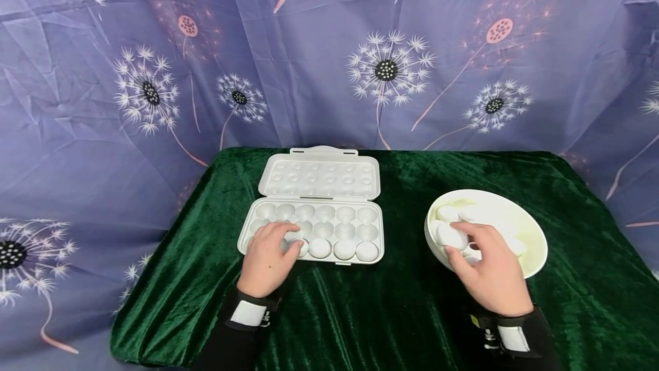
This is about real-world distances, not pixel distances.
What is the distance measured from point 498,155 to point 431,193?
255 mm

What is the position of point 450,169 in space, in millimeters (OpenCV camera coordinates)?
(333, -46, 659)

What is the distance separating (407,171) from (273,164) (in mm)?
368

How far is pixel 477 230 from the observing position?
0.357 m

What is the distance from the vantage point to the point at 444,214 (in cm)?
52.1

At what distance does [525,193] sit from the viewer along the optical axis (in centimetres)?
59.8

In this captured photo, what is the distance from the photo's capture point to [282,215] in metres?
0.578

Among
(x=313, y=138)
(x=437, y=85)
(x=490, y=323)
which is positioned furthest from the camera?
(x=313, y=138)

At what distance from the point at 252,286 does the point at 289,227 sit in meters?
0.121

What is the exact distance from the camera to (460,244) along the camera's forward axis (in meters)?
0.389

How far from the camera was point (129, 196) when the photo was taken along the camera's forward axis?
1.435 feet

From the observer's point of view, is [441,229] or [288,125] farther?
[288,125]

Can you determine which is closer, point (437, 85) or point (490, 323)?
point (490, 323)

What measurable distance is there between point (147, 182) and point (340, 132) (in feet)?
1.521

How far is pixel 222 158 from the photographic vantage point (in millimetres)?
743

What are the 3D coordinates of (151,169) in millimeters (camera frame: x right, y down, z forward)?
(-345, -34, 485)

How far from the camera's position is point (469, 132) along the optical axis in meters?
0.634

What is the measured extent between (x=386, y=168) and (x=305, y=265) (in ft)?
1.176

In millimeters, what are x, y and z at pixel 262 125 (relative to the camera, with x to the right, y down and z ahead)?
(-181, -185, 691)

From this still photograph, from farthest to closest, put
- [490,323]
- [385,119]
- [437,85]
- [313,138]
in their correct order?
[313,138], [385,119], [437,85], [490,323]

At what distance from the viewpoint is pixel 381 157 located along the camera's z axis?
0.715 m

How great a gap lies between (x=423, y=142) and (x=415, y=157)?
2.06 inches

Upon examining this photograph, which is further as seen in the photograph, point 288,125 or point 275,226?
point 288,125
